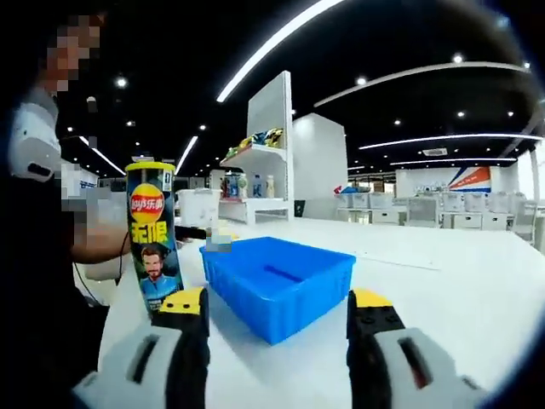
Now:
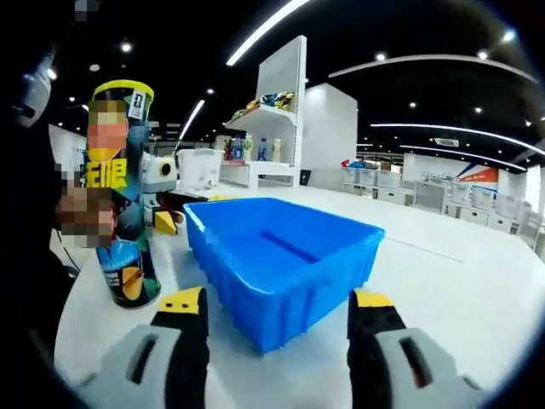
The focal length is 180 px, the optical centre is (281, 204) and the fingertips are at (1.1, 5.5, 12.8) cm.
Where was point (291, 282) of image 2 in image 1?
[286, 293]
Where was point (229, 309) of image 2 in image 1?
[246, 321]
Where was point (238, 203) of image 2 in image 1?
[242, 244]
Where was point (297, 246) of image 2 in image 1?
[292, 274]
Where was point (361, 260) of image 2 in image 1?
[338, 279]
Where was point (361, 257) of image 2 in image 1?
[338, 278]
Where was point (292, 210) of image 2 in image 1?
[287, 246]
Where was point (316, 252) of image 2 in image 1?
[307, 277]
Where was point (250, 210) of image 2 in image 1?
[252, 250]
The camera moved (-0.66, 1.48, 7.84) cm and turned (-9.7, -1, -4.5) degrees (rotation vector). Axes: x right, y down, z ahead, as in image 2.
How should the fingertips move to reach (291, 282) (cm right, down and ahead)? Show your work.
Same point in image 1: (286, 293)
Lens distortion: too large to triangulate
Estimated depth ≈ 9.1 cm
Right of the camera ≈ 0.5 cm
Down from the camera ≈ 4.2 cm
Offset = (right, down, depth) − fingertips = (0.5, 4.2, 9.1) − (1.1, 5.5, 12.8) = (-0.6, -1.3, -3.7) cm
Between the fingers? maybe
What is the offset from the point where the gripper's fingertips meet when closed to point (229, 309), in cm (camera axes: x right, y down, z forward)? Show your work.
Same point in image 1: (246, 321)
Lens distortion: too large to triangulate
Estimated depth ≈ 13.6 cm
Right of the camera ≈ -4.6 cm
Down from the camera ≈ 9.4 cm
Offset = (right, down, depth) − fingertips = (-4.6, 9.4, 13.6) − (1.1, 5.5, 12.8) = (-5.7, 3.9, 0.8) cm
Between the fingers? no
